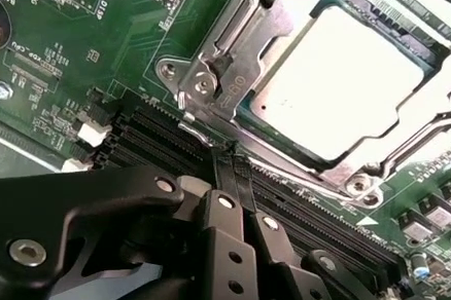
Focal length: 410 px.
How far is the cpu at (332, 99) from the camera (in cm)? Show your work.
Real size: about 4.2 cm
Endpoints: (298, 144), (381, 36)
Size in pixels = sqrt((381 - 298)^2 + (144 - 36)^2) = 136 px
Distance = focal length * real size / size in pixels = 410 * 4.2 / 136 = 12.7 cm
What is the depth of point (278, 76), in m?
0.130
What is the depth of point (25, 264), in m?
0.069
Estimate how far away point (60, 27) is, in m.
0.140
